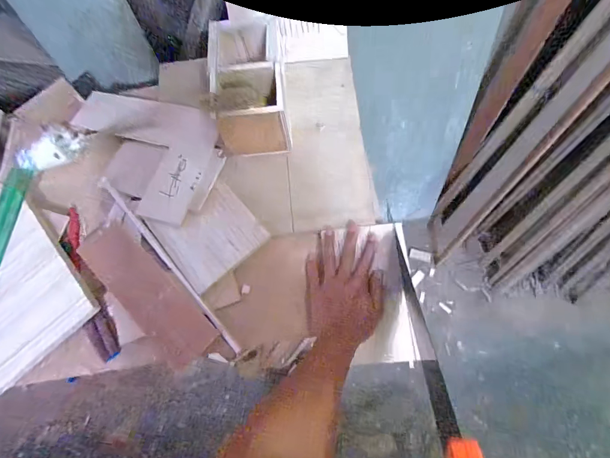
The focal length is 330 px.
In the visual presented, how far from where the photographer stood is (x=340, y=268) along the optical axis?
1.715 feet

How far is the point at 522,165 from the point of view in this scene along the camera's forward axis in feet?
3.430

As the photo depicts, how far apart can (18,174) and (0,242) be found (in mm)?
127

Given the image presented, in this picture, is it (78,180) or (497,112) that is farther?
(497,112)

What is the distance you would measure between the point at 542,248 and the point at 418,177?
524mm

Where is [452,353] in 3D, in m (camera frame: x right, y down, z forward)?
(0.529, 0.449, 1.203)

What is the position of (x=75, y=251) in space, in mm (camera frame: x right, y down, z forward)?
(-392, 38, 573)

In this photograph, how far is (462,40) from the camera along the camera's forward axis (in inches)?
27.61

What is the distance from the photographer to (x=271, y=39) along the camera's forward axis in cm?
55.5

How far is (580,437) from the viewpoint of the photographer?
1138 mm

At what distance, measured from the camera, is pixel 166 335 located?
518 millimetres

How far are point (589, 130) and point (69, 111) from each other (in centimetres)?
123.7

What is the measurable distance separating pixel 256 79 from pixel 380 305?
15.83 inches

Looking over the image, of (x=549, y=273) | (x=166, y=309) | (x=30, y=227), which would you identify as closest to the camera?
(x=166, y=309)

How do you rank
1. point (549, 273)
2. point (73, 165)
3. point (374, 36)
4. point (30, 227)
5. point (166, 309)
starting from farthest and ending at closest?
point (549, 273) → point (374, 36) → point (73, 165) → point (30, 227) → point (166, 309)

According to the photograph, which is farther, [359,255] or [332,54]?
[332,54]

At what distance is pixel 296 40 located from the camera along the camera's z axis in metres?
0.639

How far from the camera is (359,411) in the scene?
449 mm

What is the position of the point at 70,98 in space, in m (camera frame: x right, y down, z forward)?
(-0.465, -0.259, 0.663)

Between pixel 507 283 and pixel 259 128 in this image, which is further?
pixel 507 283

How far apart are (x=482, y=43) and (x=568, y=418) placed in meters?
1.280

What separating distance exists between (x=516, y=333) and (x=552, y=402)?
250 mm

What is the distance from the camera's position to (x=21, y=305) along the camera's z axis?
526 mm
